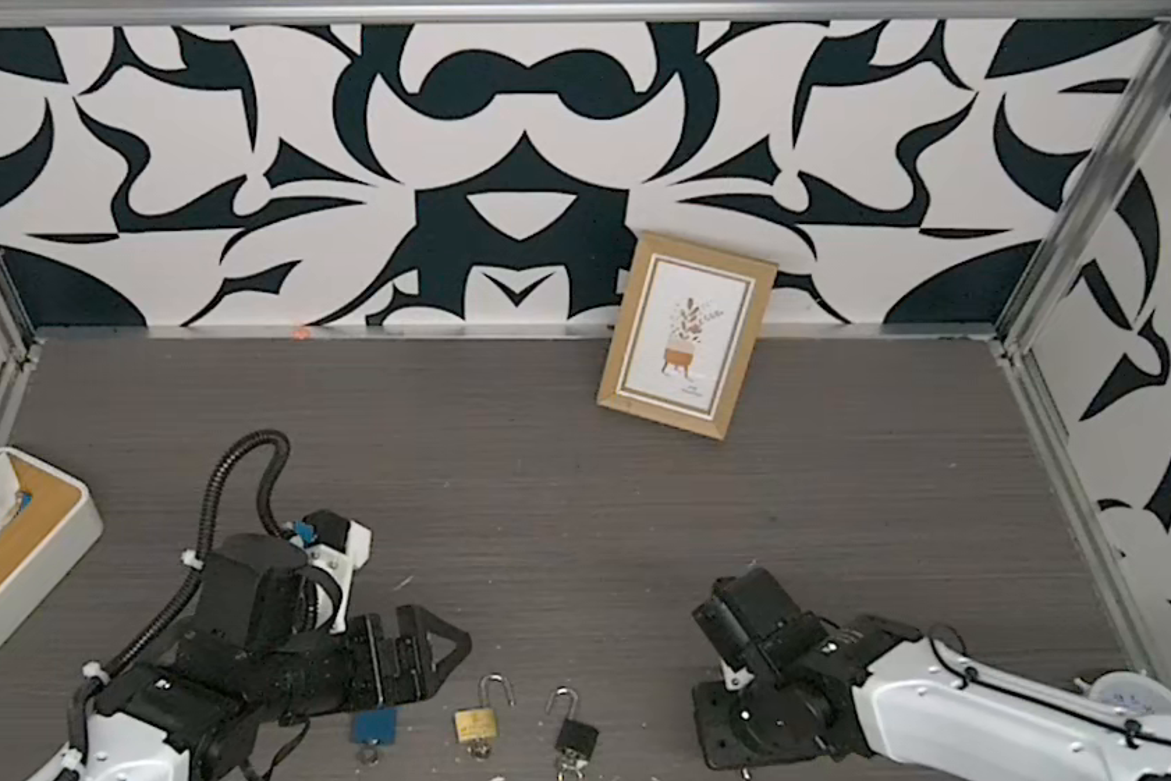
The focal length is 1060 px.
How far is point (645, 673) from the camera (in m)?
0.96
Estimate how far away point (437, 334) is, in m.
1.27
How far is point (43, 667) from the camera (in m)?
1.00
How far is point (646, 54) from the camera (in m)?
1.02
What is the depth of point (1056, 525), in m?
1.10
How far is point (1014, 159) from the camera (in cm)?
112.1
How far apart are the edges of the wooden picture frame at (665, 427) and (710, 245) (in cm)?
20.0
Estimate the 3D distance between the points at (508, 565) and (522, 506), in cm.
8.2
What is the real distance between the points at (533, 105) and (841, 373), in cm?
51.2
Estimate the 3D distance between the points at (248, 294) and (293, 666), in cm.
64.9
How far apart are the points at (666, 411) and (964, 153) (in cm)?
40.9
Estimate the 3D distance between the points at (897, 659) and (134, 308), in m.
0.96
